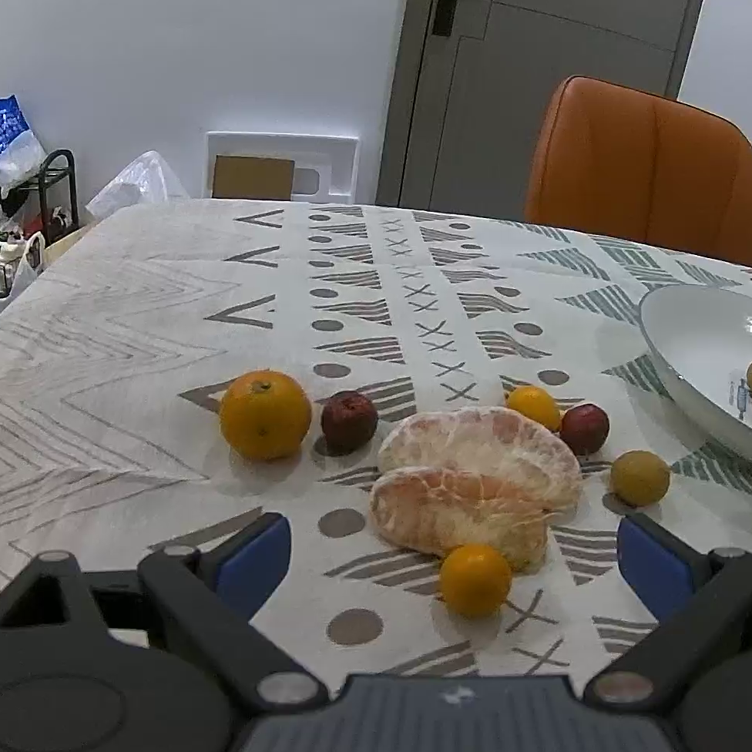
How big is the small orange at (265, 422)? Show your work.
Real size ≈ 3.8 cm
Endpoints: (265, 370), (265, 460)
Apparent size = 460 − 370 = 90 px
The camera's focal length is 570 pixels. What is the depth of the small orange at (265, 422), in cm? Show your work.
Depth = focal length × real size ÷ apparent size = 570 × 3.8 ÷ 90 = 24.1 cm
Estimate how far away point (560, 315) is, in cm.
38.3
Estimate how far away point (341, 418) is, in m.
0.244
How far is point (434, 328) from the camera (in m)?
0.343
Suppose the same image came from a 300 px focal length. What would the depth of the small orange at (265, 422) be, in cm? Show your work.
Depth = focal length × real size ÷ apparent size = 300 × 3.8 ÷ 90 = 12.7 cm
